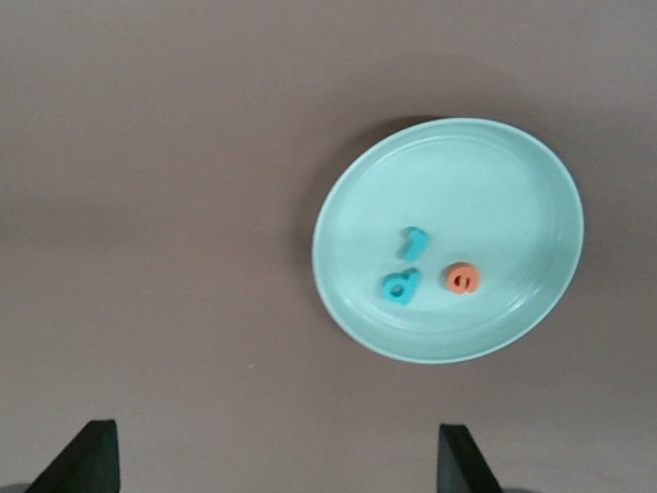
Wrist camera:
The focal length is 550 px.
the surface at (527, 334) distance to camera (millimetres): 465
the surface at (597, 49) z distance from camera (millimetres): 368
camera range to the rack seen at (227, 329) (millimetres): not in view
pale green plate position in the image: (513, 186)
